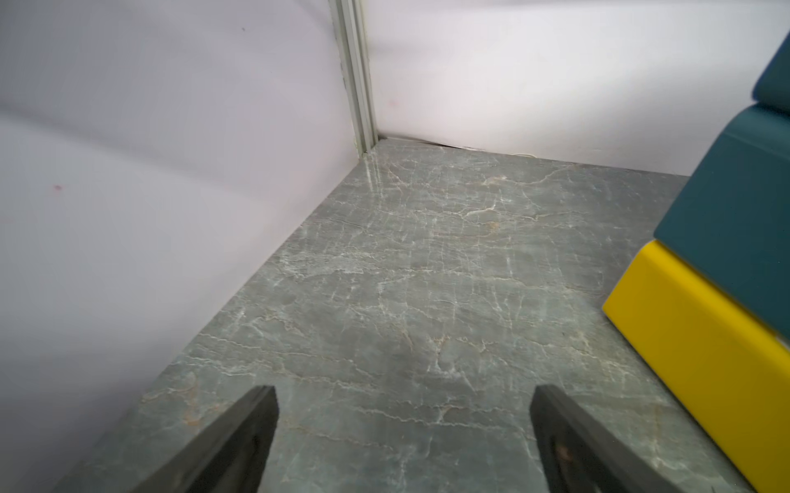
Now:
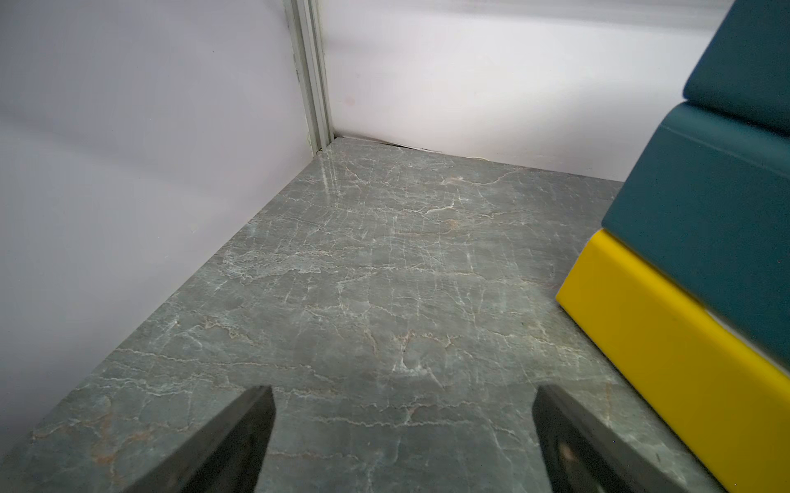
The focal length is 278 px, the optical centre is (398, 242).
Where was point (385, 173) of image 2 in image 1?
[426, 174]
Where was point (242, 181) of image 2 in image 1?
[295, 186]
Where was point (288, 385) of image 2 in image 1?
[333, 376]
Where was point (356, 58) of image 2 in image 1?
[398, 61]
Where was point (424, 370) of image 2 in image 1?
[457, 373]
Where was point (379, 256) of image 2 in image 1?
[418, 259]
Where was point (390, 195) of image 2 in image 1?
[430, 197]
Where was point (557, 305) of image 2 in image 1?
[603, 316]
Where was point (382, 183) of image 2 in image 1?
[422, 184]
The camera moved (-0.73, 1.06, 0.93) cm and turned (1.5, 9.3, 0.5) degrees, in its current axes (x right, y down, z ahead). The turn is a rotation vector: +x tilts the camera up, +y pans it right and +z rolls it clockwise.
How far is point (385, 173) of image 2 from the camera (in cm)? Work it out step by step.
Match in image 1: (426, 174)
Lens distortion: small
Corrected for the turn = (426, 174) rotated by (-1.5, -9.3, -0.5) degrees = (380, 182)
Disparity in y = 182 - 173 = 9 px, too small to triangulate
Estimated depth: about 38.4 cm
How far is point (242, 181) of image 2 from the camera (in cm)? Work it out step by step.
Match in image 1: (295, 186)
Lens distortion: small
Corrected for the turn = (295, 186) rotated by (-1.5, -9.3, -0.5) degrees = (240, 191)
Disparity in y = 191 - 181 = 10 px
Pixels from centre = 191 - 242 = -51 px
Depth = (focal length * move down - pixels from centre * move ahead) / disparity = (278 * 1.06 - (-51) * 0.93) / 10 = (294.68 - (-47.43)) / 10 = 342.11 / 10 = 34.2 cm
